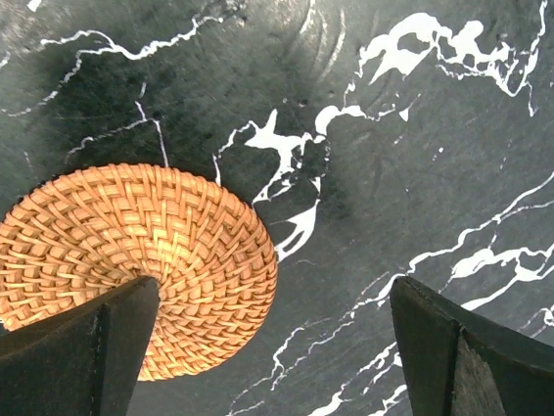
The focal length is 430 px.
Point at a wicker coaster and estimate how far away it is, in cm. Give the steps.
Position in the image: (122, 221)
Edge pixels: (6, 216), (266, 315)
Size in the image = √((266 - 6)² + (315 - 216)²) = 278 px
Real size ≈ 9.4 cm
Depth = focal length × real size / size in the image = 430 × 9.4 / 278 = 14.5 cm
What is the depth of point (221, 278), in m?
0.155
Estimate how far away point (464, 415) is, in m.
0.088
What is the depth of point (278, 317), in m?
0.185
